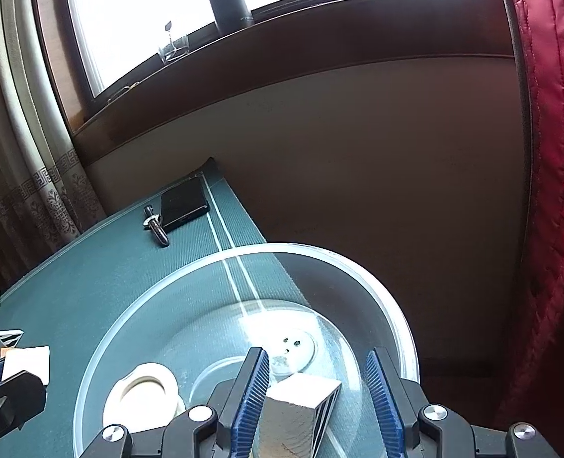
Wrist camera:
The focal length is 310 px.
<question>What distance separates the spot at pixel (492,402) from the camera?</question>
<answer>42.5 cm or so.</answer>
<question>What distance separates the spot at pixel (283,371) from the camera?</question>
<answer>17.6 cm or so.</answer>
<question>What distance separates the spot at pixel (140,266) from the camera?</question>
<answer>36.0 cm or so.</answer>
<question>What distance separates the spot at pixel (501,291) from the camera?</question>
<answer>52.3 cm or so.</answer>
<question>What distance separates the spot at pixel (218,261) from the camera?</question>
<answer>25.2 cm or so.</answer>
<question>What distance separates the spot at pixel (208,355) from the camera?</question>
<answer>20.9 cm or so.</answer>
